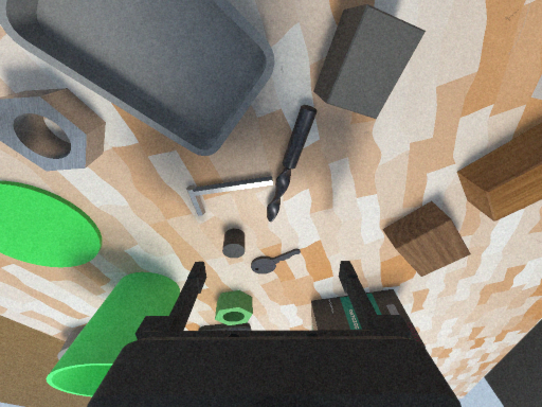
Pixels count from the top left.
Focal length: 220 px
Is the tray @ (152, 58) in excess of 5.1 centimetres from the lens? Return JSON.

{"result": true}

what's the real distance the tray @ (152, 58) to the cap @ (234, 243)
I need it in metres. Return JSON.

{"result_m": 0.130}

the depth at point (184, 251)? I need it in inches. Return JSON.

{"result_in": 8.2}

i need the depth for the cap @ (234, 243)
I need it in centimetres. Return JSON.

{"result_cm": 18.1}

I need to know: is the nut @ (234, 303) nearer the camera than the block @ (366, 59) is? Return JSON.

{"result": false}

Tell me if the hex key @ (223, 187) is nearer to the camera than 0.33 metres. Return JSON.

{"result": true}

